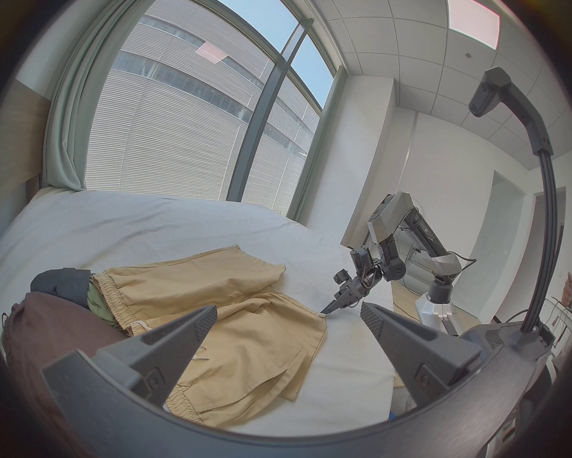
Quick one: depth of point 408,185? Round it. The distance from the camera to point 408,185 is 2.1 metres.
For point 350,115 and point 397,243, which is farther from the camera? Depth comparison of point 350,115 and point 397,243: the farther is point 397,243.
What's the camera depth reading for point 304,196? Round it. Seen from the camera, point 304,196 lies at a depth of 2.3 metres.
What is the distance between the camera and point 389,176? Round it. From the look of it, point 389,176 is 2.2 metres from the camera.
Let me know the depth of point 405,174. Round it. The z-distance from the camera to point 405,174 is 2.1 metres.
